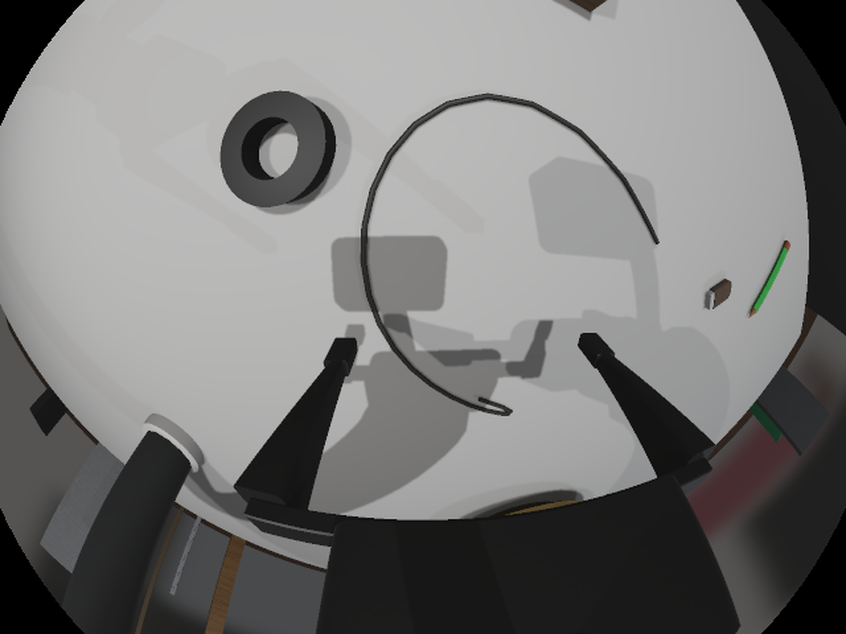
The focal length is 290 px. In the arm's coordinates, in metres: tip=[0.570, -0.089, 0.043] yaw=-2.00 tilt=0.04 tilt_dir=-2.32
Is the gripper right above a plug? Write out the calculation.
Plug: at (718, 293)
Where the gripper would land: (460, 303)
Gap right in the picture: about 0.241 m
Gap up in the picture: about 0.011 m
Picture right, in the arm's axes = (cos(yaw), sin(yaw)) = (cos(-2.00), sin(-2.00)) = (-0.416, -0.909)
Picture up, in the arm's axes = (-sin(yaw), cos(yaw)) = (0.909, -0.416)
Move = gap right * picture right + gap up * picture up = 0.241 * (-0.416, -0.909) + 0.011 * (0.909, -0.416) = (-0.090, -0.224) m
Goal = tip + move = (0.570, -0.089) + (-0.090, -0.224) = (0.480, -0.313) m
Distance to move = sqrt((-0.090)^2 + (-0.224)^2) = 0.241 m
Lined up (within 0.02 m)? 0.241 >= 0.02, so no
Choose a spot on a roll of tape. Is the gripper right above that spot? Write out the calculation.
Roll of tape: at (251, 136)
Where the gripper would land: (460, 303)
Gap right in the picture: about -0.107 m
Gap up in the picture: about 0.104 m
Picture right, in the arm's axes = (cos(yaw), sin(yaw)) = (cos(-2.00), sin(-2.00)) = (-0.416, -0.909)
Picture up, in the arm's axes = (-sin(yaw), cos(yaw)) = (0.909, -0.416)
Move = gap right * picture right + gap up * picture up = -0.107 * (-0.416, -0.909) + 0.104 * (0.909, -0.416) = (0.139, 0.054) m
Goal = tip + move = (0.570, -0.089) + (0.139, 0.054) = (0.709, -0.035) m
Distance to move = sqrt(0.139^2 + 0.054^2) = 0.149 m
Lined up (within 0.02 m)? 0.149 >= 0.02, so no
